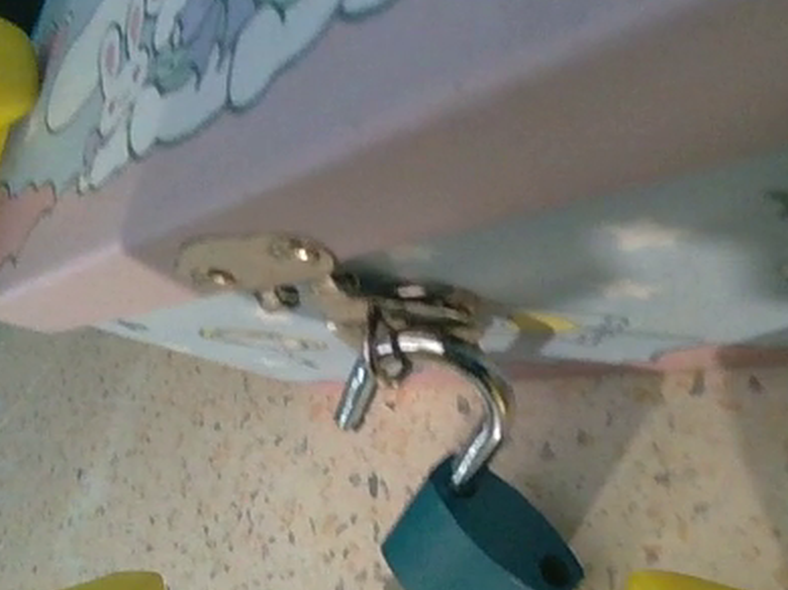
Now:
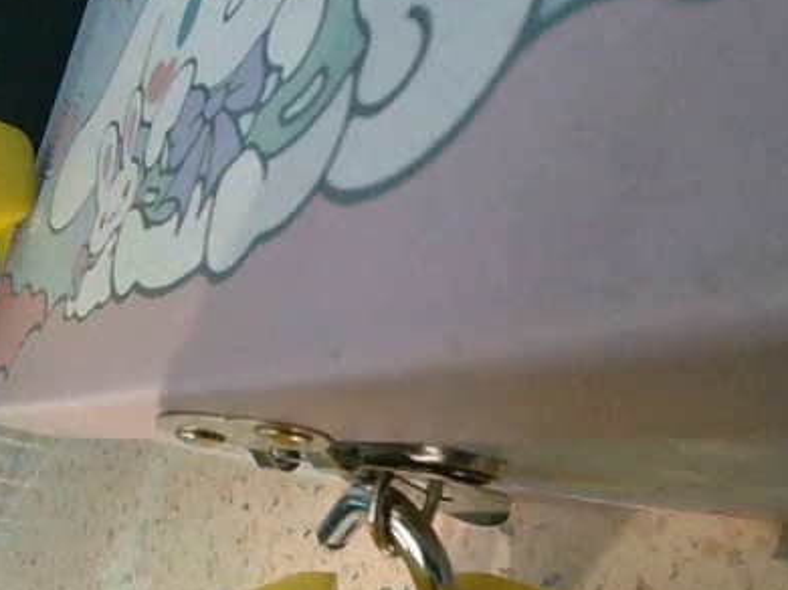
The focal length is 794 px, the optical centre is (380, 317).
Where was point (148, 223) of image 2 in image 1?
[165, 91]
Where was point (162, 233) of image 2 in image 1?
[181, 93]
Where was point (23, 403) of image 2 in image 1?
[37, 277]
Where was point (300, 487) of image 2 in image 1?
[269, 401]
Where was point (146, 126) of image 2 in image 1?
[151, 18]
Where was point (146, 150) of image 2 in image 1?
[154, 37]
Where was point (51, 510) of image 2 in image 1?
[15, 462]
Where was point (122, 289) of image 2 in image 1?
[141, 150]
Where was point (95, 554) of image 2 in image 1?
[65, 495]
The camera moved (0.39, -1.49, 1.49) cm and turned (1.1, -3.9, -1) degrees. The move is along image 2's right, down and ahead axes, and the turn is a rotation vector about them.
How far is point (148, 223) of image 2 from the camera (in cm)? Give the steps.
In image 1: (165, 91)
Lens distortion: small
Without the rotation = (165, 91) rotated by (-1.1, 3.9, 1) degrees = (227, 108)
Parallax in y = 108 - 223 = -115 px
Pixels from centre = 108 - 317 = -209 px
Depth = (focal length × move down - pixels from centre × move ahead) / parallax = (794 × (-1.49) - (-209) × 1.49) / (-115) = (-1183.06 - (-311.41)) / (-115) = -871.65 / (-115) = 7.6 cm
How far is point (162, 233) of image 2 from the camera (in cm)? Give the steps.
In image 1: (181, 93)
Lens distortion: small
Without the rotation = (181, 93) rotated by (-1.1, 3.9, 1) degrees = (242, 110)
Parallax in y = 110 - 233 = -123 px
Pixels from centre = 110 - 317 = -207 px
Depth = (focal length × move down - pixels from centre × move ahead) / parallax = (794 × (-1.49) - (-207) × 1.49) / (-123) = (-1183.06 - (-308.43)) / (-123) = -874.63 / (-123) = 7.1 cm
